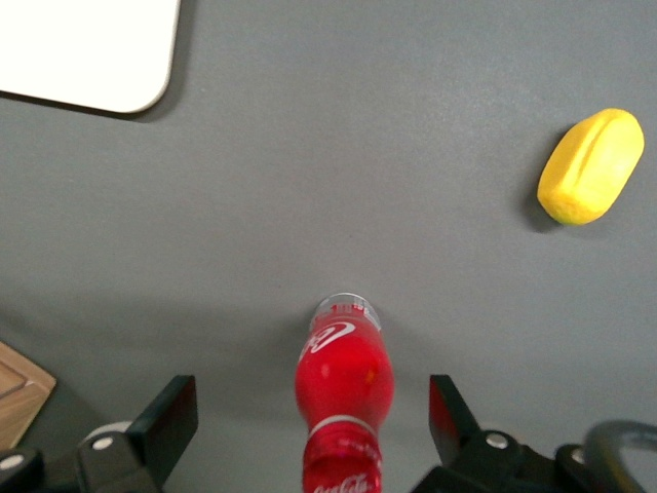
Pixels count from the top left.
Give the pixel coordinates of the coke bottle. If it isn't there, say NOT_FOUND.

(343,382)

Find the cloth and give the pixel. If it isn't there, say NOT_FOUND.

NOT_FOUND

So how far away from us is point (390,397) in this picture? Tell me briefly.

Around 18.6 centimetres.

